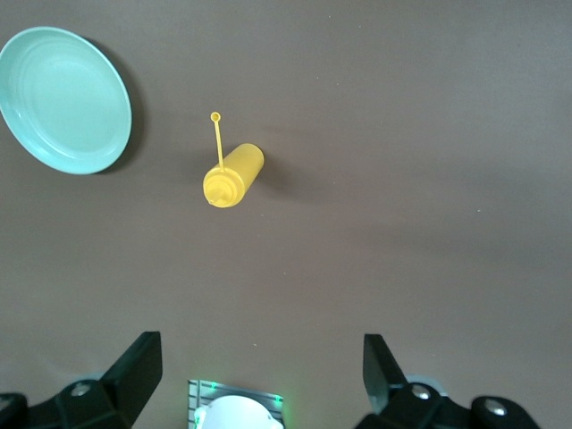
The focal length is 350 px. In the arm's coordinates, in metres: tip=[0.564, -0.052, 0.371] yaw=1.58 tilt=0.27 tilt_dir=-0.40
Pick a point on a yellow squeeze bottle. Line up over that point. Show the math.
Yellow squeeze bottle: pixel (229, 179)
Going straight down, the gripper lands at: (305, 166)
Error right in the image ≈ -0.076 m
Error up in the image ≈ 0.018 m (as if seen from straight overhead; perspective puts the point's pixel below the landing spot)
Image right, in the arm's axes = (cos(yaw), sin(yaw)) = (cos(1.58), sin(1.58)) = (-0.009, 1.000)
Image up, in the arm's axes = (-sin(yaw), cos(yaw)) = (-1.000, -0.009)
Move = error right × image right + error up × image up = -0.076 × (-0.009, 1.000) + 0.018 × (-1.000, -0.009) = (-0.017, -0.076) m
Goal = tip + move = (0.564, -0.052) + (-0.017, -0.076) = (0.547, -0.128) m
Length of the move = √((-0.017)² + (-0.076)²) = 0.078 m
Already lined up (within 0.02 m)? 0.078 ≥ 0.02, so no
